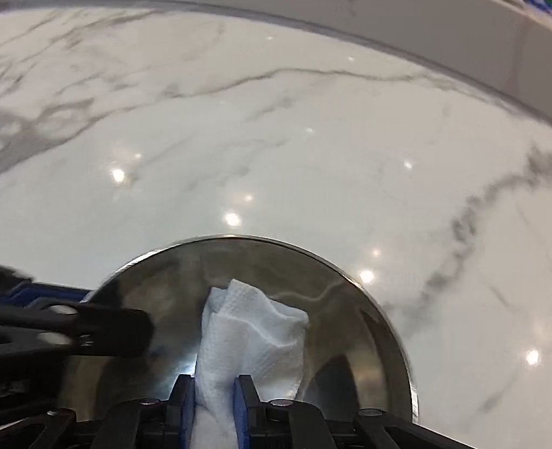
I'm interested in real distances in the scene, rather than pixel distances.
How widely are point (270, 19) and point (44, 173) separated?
1291 millimetres

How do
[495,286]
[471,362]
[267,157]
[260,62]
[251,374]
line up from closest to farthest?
1. [251,374]
2. [471,362]
3. [495,286]
4. [267,157]
5. [260,62]

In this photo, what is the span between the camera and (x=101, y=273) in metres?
0.222

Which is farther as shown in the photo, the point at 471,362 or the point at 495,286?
the point at 495,286

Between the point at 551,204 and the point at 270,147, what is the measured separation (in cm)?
24.1

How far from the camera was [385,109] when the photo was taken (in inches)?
13.23

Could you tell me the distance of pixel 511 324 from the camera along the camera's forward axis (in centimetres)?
21.9

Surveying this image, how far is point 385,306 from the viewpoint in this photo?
0.222 m

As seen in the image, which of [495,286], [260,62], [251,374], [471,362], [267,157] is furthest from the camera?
[260,62]

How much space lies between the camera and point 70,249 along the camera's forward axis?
0.232 meters

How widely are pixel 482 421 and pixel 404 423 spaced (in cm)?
14.2

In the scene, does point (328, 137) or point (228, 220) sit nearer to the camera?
point (228, 220)

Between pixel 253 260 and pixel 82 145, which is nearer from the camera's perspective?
pixel 253 260

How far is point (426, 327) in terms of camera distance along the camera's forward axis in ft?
0.707

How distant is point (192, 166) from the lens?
279 mm

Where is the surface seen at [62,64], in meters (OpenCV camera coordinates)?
(-0.224, -0.186, 0.380)

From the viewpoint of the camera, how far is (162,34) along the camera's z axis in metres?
0.413

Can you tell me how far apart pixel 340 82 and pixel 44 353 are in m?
0.342

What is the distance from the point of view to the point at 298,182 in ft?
0.901

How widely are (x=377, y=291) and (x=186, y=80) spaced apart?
0.249 metres

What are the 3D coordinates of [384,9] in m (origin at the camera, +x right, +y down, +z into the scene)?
(0.368, -0.699, 1.153)

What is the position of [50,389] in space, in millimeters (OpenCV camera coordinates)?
(-51, 37, 77)

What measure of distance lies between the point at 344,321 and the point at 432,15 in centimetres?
127.7
